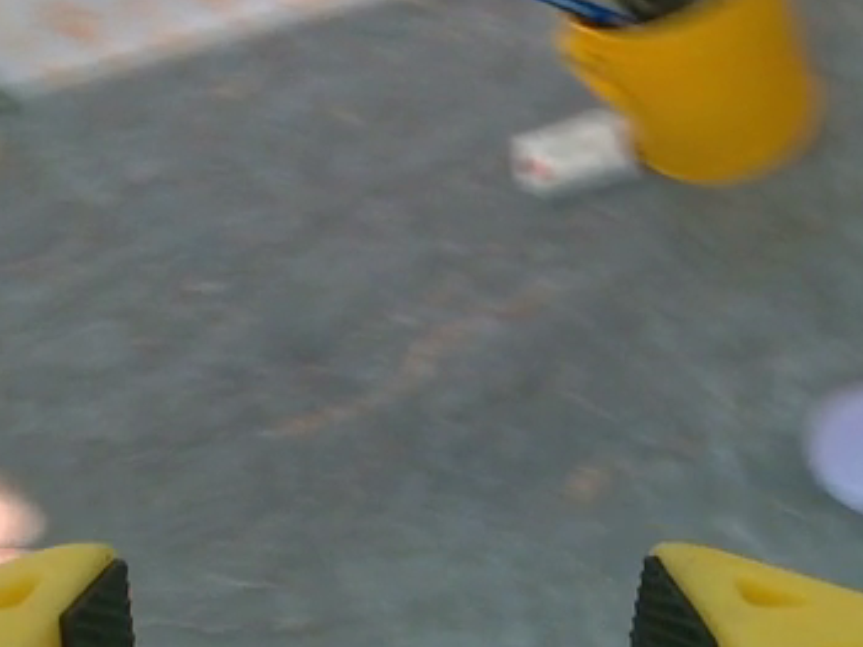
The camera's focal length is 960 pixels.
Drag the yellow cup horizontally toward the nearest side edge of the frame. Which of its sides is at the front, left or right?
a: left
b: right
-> b
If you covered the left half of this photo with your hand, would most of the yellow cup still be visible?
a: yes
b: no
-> a
